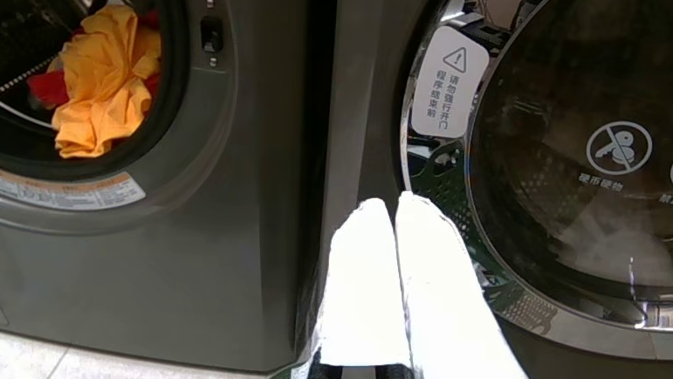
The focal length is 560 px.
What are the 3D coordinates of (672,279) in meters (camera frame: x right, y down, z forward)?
(0.358, 0.096, 0.589)

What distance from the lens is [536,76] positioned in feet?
1.551

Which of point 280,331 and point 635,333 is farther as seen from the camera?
point 280,331

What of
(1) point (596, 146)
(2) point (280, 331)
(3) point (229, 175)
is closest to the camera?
(1) point (596, 146)

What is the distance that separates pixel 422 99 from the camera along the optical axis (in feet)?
1.661

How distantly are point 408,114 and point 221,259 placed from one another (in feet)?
1.137

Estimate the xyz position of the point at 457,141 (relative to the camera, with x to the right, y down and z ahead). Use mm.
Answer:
(109, -44, 516)

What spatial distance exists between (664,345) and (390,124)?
392 millimetres

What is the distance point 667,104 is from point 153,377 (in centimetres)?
81.2

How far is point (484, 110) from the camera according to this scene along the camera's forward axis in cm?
49.8

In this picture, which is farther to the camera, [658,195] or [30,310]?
[30,310]

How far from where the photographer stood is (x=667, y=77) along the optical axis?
455 millimetres

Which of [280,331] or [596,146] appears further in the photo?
[280,331]

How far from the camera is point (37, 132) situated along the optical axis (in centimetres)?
78.6

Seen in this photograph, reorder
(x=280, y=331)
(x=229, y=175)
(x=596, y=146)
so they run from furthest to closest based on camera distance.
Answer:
(x=280, y=331)
(x=229, y=175)
(x=596, y=146)

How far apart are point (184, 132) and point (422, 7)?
323 millimetres

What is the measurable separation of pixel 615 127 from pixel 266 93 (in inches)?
12.91

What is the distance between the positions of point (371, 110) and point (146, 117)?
0.908 ft

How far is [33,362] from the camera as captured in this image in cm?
90.5

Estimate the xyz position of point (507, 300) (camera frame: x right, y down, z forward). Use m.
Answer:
(0.190, 0.124, 0.620)

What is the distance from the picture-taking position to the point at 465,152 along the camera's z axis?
0.522m

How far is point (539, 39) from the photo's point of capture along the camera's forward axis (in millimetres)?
454

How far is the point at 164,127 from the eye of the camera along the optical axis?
0.659 m
